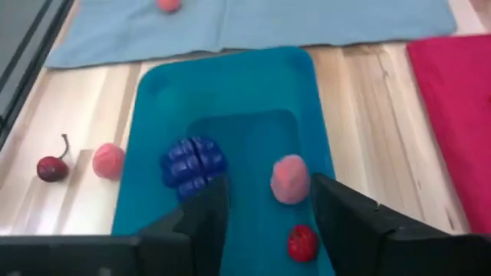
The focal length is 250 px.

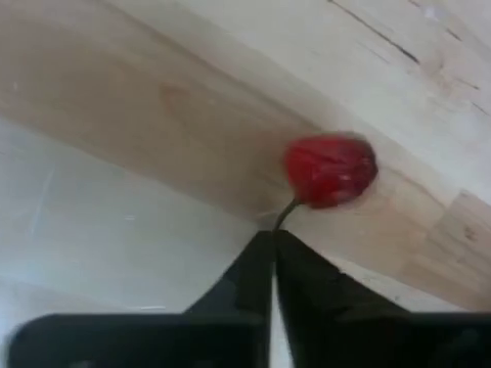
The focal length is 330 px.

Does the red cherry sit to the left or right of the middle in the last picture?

right

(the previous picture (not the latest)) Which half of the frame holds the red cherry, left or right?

left

